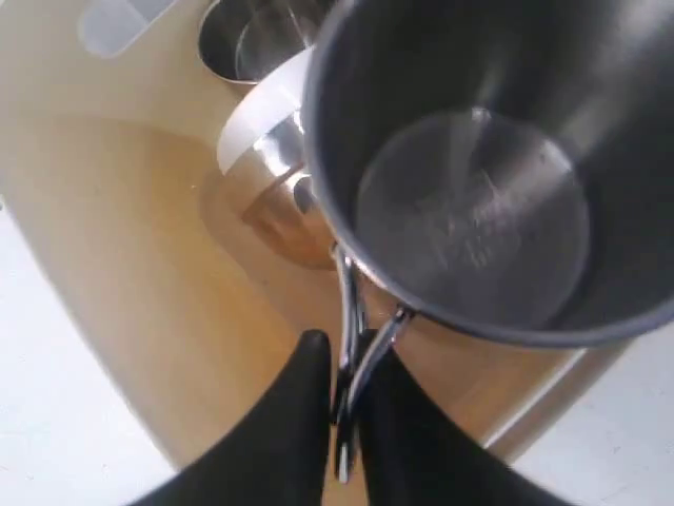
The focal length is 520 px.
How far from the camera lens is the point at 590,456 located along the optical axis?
0.231m

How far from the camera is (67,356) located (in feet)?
1.060

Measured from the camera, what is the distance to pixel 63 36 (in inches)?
9.28

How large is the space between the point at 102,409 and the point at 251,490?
28.2 cm

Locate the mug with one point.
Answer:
(495,168)

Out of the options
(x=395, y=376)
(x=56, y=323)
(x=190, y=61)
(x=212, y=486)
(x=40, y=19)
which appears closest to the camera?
(x=212, y=486)

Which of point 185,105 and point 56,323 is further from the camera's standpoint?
point 56,323

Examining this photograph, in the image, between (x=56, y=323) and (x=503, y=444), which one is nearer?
(x=503, y=444)

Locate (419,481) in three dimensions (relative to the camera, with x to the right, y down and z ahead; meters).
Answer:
(0.010, 0.030, 0.063)

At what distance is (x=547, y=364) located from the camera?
24.9 centimetres

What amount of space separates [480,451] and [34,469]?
1.046 feet

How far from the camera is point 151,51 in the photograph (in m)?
0.269

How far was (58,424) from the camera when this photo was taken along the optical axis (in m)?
0.307

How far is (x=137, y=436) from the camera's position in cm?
29.1

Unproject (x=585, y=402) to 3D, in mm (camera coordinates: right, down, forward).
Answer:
(114, 79, 239)

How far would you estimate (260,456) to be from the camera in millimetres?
69

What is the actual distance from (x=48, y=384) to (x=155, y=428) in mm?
86

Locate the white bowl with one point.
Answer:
[253,111]

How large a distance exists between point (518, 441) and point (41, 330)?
291 millimetres
